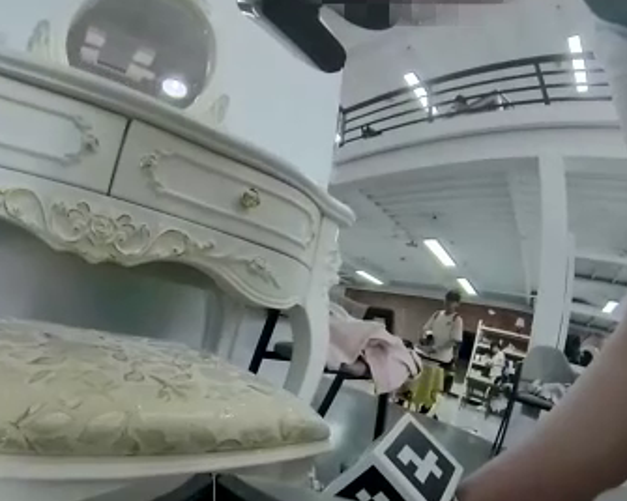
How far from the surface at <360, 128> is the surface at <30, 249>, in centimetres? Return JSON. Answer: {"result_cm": 381.3}
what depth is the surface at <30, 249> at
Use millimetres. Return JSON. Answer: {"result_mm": 475}
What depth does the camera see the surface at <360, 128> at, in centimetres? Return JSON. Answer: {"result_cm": 375.7}
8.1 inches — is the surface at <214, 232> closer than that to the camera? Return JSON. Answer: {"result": false}
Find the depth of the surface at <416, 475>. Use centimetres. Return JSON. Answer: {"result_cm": 15.3}
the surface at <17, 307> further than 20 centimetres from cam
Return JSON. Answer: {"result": true}
